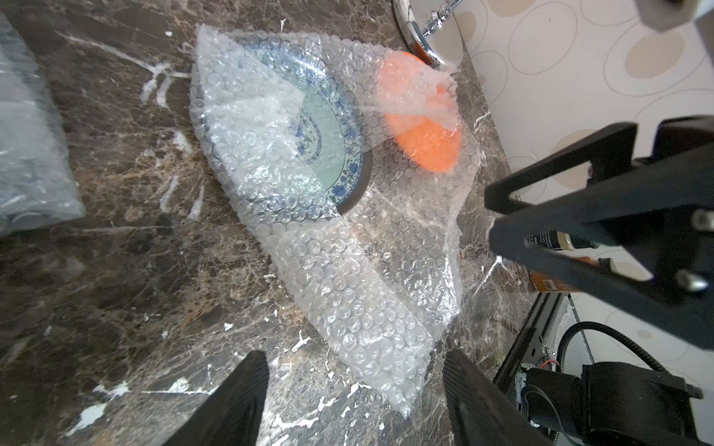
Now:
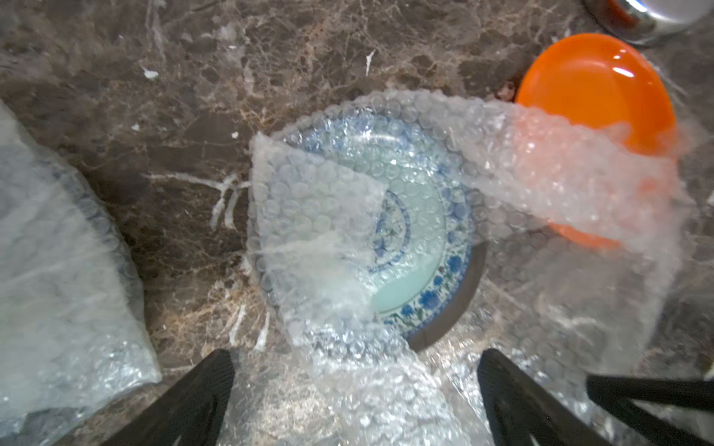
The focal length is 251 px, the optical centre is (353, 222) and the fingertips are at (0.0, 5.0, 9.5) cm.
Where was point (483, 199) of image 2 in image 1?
[367, 121]
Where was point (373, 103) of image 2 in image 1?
[291, 38]
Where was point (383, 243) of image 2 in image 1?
[302, 145]
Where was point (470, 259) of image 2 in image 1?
[363, 163]
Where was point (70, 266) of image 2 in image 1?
out of view
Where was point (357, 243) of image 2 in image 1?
[287, 122]
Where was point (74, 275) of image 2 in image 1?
out of view
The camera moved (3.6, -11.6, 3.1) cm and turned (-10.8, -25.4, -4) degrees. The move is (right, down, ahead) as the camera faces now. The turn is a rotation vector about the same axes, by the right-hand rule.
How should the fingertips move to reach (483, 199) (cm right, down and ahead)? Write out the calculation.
Same point in image 1: (367, 121)
Lens distortion: small
Corrected for the turn = (367, 121) rotated by (10.8, 25.4, 4) degrees = (511, 44)
Disparity in y = 44 - 199 = -155 px
Pixels from centre = 44 - 222 = -178 px
Depth = (focal length * move down - pixels from centre * move ahead) / disparity = (251 * (-11.6) - (-178) * 3.1) / (-155) = (-2911.6 - (-551.8)) / (-155) = -2359.8 / (-155) = 15.2 cm
Right of the camera = (x - centre x) * depth / focal length = (483 - 353) * 15.2 / 251 = 7.9 cm
Down from the camera = (y - centre y) * depth / focal length = (199 - 222) * 15.2 / 251 = -1.4 cm
From the fingertips = (right, down, depth) - fingertips = (7.9, -1.4, 15.2) - (0.0, 5.0, 9.5) = (7.9, -6.4, 5.7) cm
Between the fingers? no
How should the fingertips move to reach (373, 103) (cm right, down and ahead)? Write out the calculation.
Same point in image 1: (291, 38)
Lens distortion: small, but non-square pixels can throw off triangulation
Depth: about 14.5 cm
Right of the camera: about 1.2 cm
Down from the camera: about -6.5 cm
From the fingertips = (right, down, depth) - fingertips = (1.2, -6.5, 14.5) - (0.0, 5.0, 9.5) = (1.2, -11.5, 5.0) cm
Between the fingers? no
